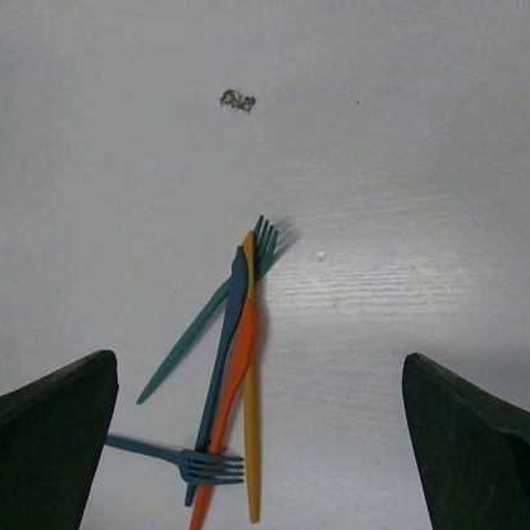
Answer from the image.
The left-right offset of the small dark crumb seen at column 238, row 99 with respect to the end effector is 2 centimeters left.
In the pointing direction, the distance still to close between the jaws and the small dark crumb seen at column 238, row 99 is 23 centimeters.
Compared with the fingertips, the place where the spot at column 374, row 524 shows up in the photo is lower.
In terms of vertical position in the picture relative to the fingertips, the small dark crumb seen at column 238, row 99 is further up.
